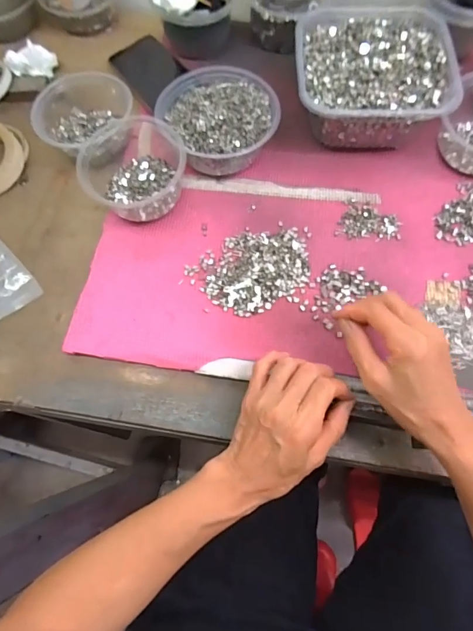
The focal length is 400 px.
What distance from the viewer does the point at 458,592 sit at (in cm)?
43.9

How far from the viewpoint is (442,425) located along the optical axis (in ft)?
0.966

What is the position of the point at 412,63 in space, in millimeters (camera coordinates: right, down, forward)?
(203, -291, 459)

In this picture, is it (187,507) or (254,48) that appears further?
(254,48)

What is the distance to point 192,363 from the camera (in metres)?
0.402

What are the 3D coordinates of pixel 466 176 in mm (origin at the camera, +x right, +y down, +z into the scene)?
(271, -164, 470)

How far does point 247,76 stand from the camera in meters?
0.465

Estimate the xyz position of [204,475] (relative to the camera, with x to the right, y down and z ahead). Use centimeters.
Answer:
(-2.8, 13.6, 33.8)

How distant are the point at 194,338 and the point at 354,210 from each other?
23.5 cm

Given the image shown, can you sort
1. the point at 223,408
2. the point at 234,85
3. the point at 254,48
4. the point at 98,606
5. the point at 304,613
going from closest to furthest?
the point at 98,606
the point at 223,408
the point at 234,85
the point at 304,613
the point at 254,48

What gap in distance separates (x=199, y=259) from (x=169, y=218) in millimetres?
65

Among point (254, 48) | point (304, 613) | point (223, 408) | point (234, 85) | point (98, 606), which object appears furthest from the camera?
point (254, 48)

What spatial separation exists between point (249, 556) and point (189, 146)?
19.91 inches

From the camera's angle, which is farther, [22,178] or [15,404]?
[22,178]

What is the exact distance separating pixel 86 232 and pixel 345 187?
31.6cm

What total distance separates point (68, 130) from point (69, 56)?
0.176 meters

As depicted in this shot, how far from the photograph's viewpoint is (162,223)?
1.504 ft

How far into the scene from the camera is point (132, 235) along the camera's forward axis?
45.1 centimetres

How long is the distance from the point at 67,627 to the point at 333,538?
82.9 cm

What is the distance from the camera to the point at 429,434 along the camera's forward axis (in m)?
0.297

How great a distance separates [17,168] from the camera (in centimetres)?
49.0

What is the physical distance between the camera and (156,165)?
466mm
